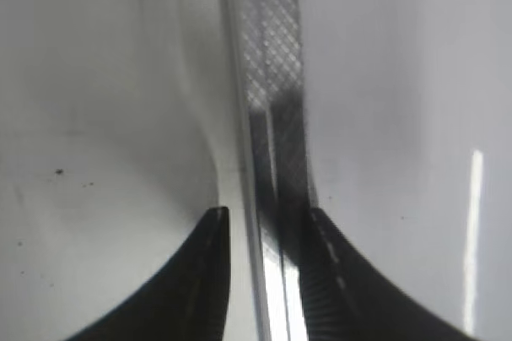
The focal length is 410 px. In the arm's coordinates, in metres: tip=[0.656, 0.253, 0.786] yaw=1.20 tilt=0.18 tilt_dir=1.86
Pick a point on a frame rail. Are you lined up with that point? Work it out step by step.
Frame rail: pixel (271, 66)
Spot straight below the gripper: (258, 249)
Error right in the image ≈ 0.003 m
Error up in the image ≈ 0.054 m
Image right, in the arm's axes = (cos(yaw), sin(yaw)) = (cos(1.20), sin(1.20)) = (0.362, 0.932)
Image up, in the arm's axes = (-sin(yaw), cos(yaw)) = (-0.932, 0.362)
Move = error right · image right + error up · image up = 0.003 · (0.362, 0.932) + 0.054 · (-0.932, 0.362) = (-0.049, 0.022) m
Goal = tip + move = (0.656, 0.253) + (-0.049, 0.022) = (0.607, 0.275) m
Length of the move = √((-0.049)² + 0.022²) = 0.054 m
Lined up (within 0.02 m)? 0.054 ≥ 0.02, so no
